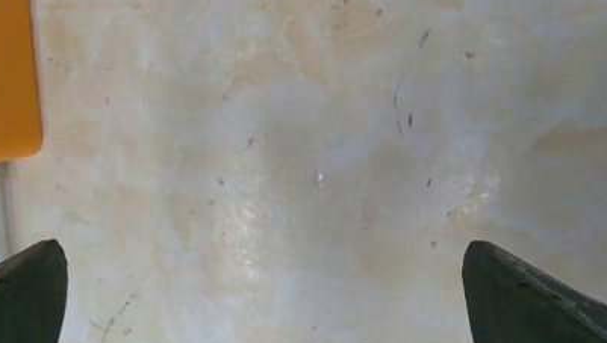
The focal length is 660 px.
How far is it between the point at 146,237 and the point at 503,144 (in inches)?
5.18

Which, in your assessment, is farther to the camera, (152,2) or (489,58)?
(152,2)

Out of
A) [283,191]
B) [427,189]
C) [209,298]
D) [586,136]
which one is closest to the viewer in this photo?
[586,136]

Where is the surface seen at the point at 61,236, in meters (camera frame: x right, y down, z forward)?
(-0.097, 0.026, 0.260)

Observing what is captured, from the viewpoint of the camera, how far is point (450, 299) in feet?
0.63

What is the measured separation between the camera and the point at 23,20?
0.791ft

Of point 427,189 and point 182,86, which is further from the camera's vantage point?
point 182,86

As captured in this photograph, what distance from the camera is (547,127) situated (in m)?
0.17

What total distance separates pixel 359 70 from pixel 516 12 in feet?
0.15

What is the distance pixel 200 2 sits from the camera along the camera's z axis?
21.1 centimetres

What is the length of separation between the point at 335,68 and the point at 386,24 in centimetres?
2.0

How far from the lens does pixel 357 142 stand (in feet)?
0.64

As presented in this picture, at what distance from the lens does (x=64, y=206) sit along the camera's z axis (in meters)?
0.26

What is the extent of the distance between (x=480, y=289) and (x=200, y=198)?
11.5cm

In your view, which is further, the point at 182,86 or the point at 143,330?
the point at 143,330

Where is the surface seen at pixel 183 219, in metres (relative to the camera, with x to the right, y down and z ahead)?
(-0.042, 0.017, 0.230)

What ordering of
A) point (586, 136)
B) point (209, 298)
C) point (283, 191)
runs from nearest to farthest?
point (586, 136), point (283, 191), point (209, 298)

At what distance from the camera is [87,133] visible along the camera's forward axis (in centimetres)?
24.3

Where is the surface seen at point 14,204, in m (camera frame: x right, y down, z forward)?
(-0.120, 0.014, 0.268)

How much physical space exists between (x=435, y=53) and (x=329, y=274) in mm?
76

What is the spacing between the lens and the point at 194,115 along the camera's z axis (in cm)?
22.0

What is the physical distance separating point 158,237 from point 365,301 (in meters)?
0.08

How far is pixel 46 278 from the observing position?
0.13 meters
